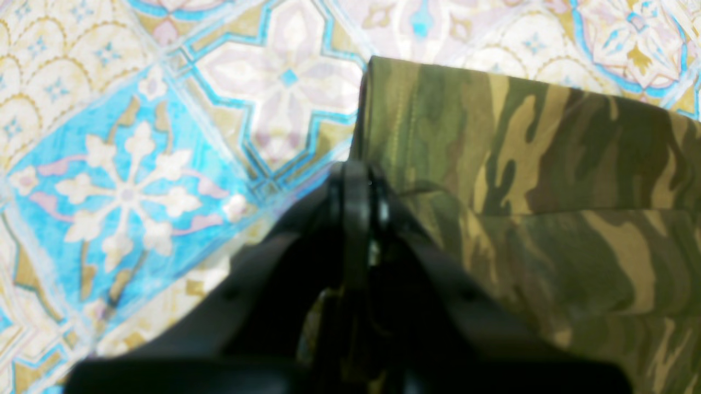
depth of pixel (237,104)
I need it in centimeters. Round it.
Answer:
14
Find the distance between pixel (74,220) and the camera. I need it in centimeters. Round it.
Answer:
13
Please estimate how far pixel (74,220) lies from pixel (611,320). I need it in centimeters. Round it.
Answer:
25
please estimate depth for pixel (333,138)
I need it in centimeters. Round it.
Answer:
14
Quick one: depth of pixel (611,320) (centimeters)? Round it.
Answer:
14
